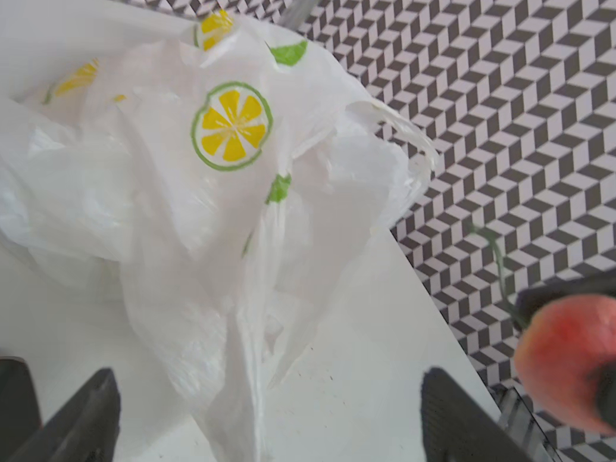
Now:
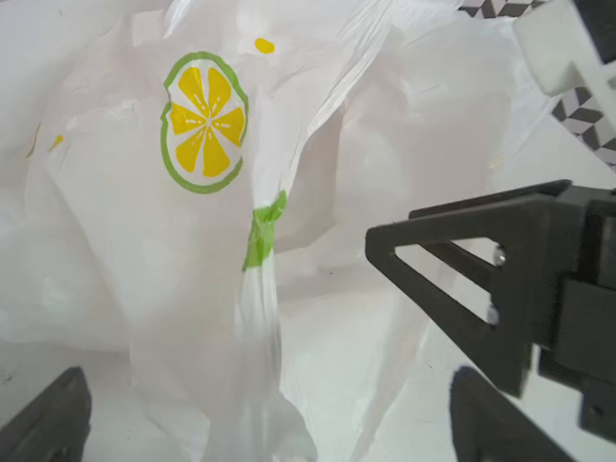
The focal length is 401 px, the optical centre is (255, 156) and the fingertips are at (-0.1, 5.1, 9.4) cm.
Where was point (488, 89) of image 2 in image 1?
[378, 182]
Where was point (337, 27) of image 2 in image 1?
[304, 111]
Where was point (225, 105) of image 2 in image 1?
[252, 120]
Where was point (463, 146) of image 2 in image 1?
[354, 215]
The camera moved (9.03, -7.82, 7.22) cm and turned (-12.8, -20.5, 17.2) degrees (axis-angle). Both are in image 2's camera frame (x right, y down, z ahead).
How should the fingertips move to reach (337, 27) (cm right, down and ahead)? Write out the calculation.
Match in image 1: (304, 111)
Lens distortion: small
Without the rotation = (304, 111) rotated by (12.8, 20.5, -17.2) degrees = (435, -33)
Parallax in x = 435 − 337 = 98 px
Pixels from centre = 435 − 255 = 180 px
Depth = (focal length × move right − pixels from centre × move ahead) / parallax = (401 × 9.03 − 180 × 7.22) / 98 = (3621.03 − 1299.6) / 98 = 2321.43 / 98 = 23.7 cm
Right of the camera ≈ 4.8 cm
Down from the camera ≈ -7.1 cm
Offset = (right, down, depth) − fingertips = (4.8, -7.1, 23.7) − (-0.1, 5.1, 9.4) = (4.9, -12.2, 14.3) cm
Between the fingers? no
